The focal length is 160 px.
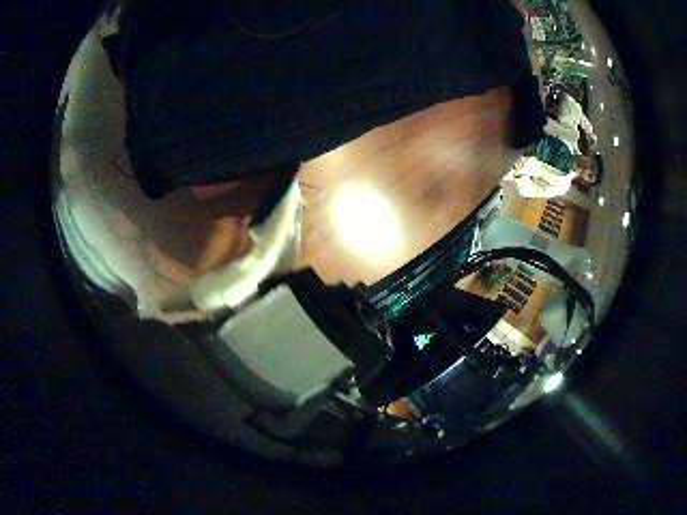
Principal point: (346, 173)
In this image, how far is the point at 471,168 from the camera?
0.374 ft

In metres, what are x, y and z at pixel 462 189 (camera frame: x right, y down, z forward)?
(0.097, 0.013, 0.116)

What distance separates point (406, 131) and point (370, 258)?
3.06 inches

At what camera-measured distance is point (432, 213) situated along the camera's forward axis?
0.106 metres

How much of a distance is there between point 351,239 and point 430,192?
0.195 ft

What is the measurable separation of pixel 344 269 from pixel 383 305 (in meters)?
0.217

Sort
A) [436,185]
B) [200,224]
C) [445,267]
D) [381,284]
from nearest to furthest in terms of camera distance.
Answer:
[200,224] < [436,185] < [381,284] < [445,267]

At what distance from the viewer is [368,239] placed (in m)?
0.089

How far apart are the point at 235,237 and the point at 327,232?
0.043m

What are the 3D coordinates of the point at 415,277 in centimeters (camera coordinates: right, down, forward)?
(11.5, 17.3, 22.8)

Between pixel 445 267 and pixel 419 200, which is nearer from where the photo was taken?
pixel 419 200

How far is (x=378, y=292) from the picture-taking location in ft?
0.666

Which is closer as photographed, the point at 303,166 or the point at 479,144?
the point at 303,166

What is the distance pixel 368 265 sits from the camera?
0.095 meters

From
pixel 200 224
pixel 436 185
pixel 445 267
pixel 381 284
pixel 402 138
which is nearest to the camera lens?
pixel 200 224

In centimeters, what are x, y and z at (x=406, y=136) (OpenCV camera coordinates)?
(3.1, -1.9, 8.0)

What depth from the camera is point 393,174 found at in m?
0.083

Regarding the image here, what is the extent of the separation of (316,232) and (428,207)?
0.075m

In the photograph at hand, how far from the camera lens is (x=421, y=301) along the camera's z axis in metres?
0.281

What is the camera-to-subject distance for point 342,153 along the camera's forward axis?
6.9 centimetres

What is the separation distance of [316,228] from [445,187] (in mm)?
92

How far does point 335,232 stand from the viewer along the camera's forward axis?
7.9 centimetres

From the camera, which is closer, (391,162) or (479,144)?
(391,162)
